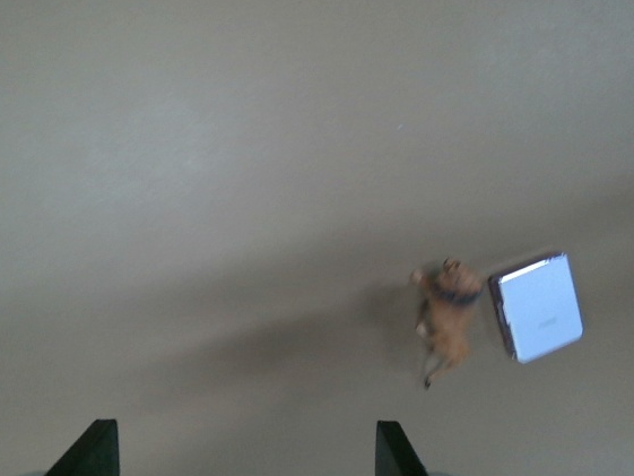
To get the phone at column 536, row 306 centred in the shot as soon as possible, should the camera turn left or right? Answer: right
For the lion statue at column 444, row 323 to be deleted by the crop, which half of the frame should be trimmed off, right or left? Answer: right
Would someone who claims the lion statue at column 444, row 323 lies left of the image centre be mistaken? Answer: yes
